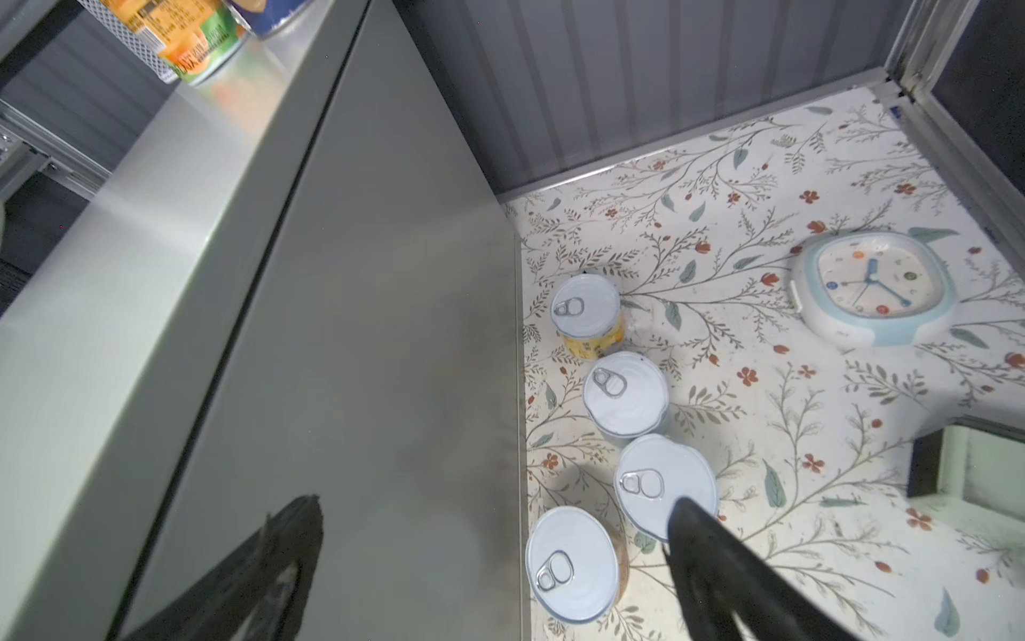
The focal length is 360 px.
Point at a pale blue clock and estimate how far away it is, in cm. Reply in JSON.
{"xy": [873, 289], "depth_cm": 31.3}
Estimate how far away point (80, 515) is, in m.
0.091
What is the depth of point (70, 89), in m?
0.525
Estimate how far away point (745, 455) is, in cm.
32.1
